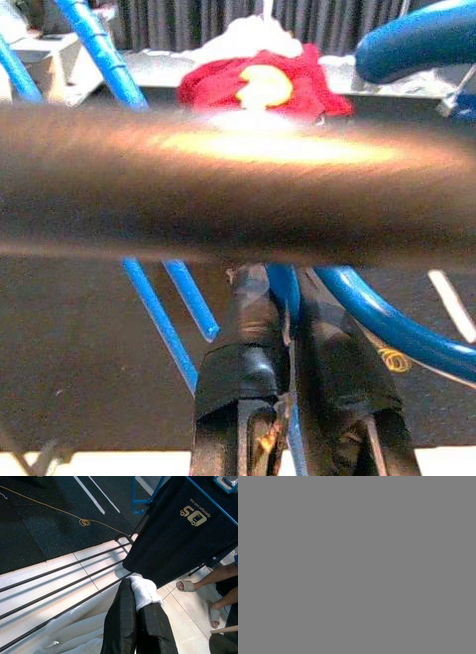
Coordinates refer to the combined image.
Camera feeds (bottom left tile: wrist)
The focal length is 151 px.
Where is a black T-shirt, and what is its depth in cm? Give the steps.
Location: (179, 524)
Edges: (147, 510), (226, 555)
Apparent size = sqrt((226 - 147)^2 + (555 - 510)^2) = 91 px
Physical size: about 47.7 cm
Distance = focal length * physical size / apparent size = 151 * 47.7 / 91 = 79.2 cm
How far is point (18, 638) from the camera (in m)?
0.618
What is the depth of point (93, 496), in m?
1.455
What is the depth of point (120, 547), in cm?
128.8
